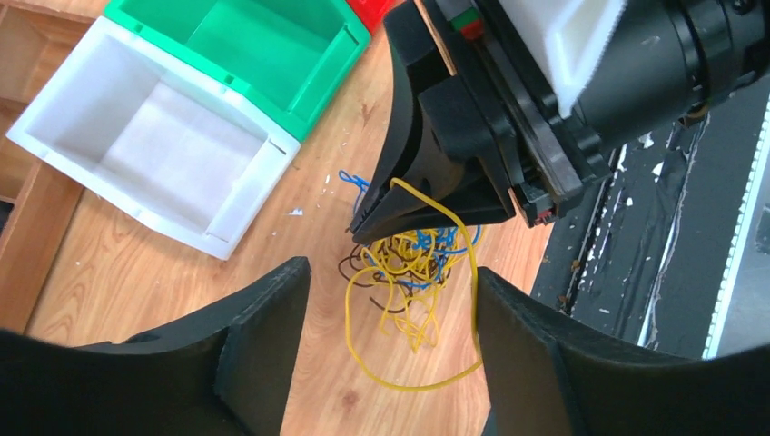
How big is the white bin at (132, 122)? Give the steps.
Real span ≈ 18.6 cm
Opposite edges: (56, 73), (261, 204)
Apparent span = √((261 - 56)² + (204 - 73)²) = 243 px
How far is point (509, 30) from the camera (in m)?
0.094
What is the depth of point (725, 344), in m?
0.340
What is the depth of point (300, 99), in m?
0.334
